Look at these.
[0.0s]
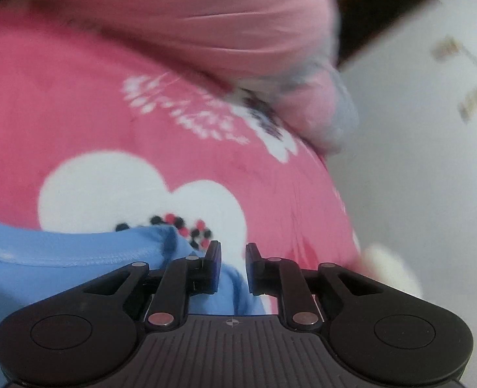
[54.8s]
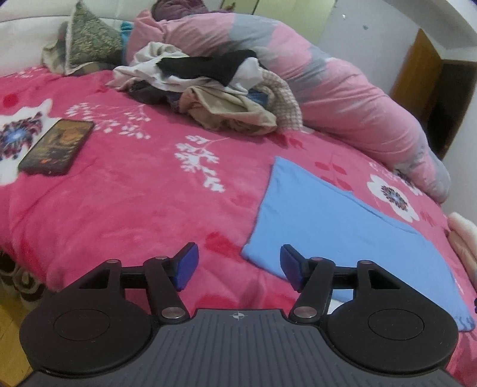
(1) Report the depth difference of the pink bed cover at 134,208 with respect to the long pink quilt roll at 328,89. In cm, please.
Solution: -48.2
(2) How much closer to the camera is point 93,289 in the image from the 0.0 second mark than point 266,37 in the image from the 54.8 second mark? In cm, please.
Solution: 50.1
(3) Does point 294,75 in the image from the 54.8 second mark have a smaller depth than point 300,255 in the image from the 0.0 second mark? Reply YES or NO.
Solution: NO
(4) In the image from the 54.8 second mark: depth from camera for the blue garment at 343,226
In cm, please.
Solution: 32.1
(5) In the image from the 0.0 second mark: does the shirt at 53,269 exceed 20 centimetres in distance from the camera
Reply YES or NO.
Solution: NO
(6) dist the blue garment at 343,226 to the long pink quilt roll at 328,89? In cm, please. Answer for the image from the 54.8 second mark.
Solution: 55.3
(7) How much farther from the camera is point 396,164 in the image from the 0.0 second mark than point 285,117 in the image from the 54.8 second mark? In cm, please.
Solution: 61.6
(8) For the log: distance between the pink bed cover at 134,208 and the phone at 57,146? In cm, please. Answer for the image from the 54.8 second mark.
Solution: 18.6
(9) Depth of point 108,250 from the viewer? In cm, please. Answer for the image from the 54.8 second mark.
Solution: 13.0
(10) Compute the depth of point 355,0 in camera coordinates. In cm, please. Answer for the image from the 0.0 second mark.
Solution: 150.7
